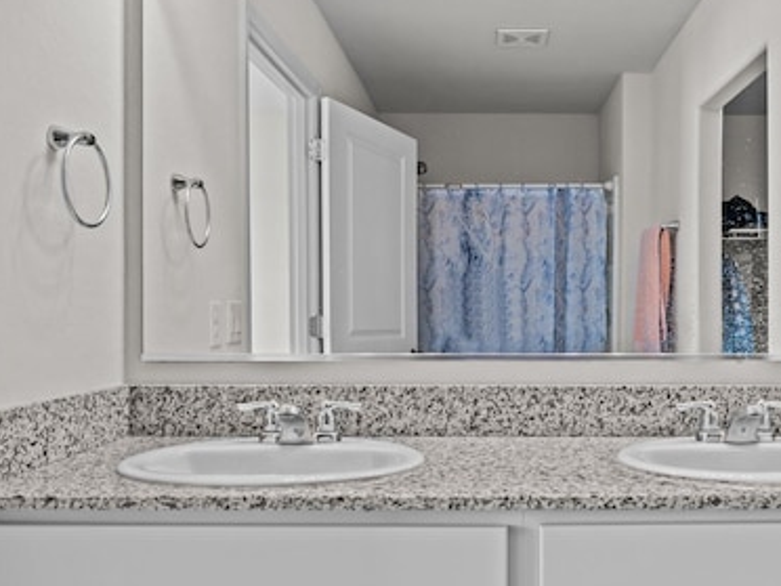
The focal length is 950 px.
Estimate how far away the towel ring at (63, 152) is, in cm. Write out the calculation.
Endpoints: (62, 127), (93, 229)
Actual size ≈ 17.6 cm
Size in pixels = sqrt((93 - 62)^2 + (229 - 127)^2) = 107 px
Distance = focal length * actual size / size in pixels = 950 * 17.6 / 107 = 156.3 cm
